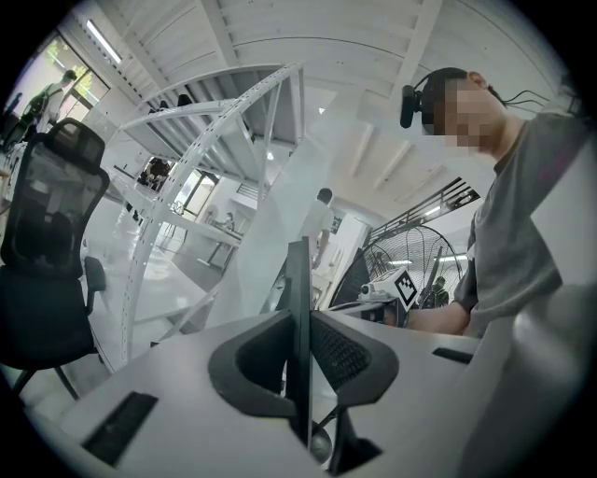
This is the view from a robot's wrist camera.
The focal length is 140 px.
What's the depth to the surface at (268, 255)?
Answer:
0.675 metres
Can you measure the surface at (199, 231) to the surface at (268, 255)?
Answer:
0.326 metres
Is the surface at (240, 135) at less than 0.2 metres from the camera? (Y/N)
Answer:
N
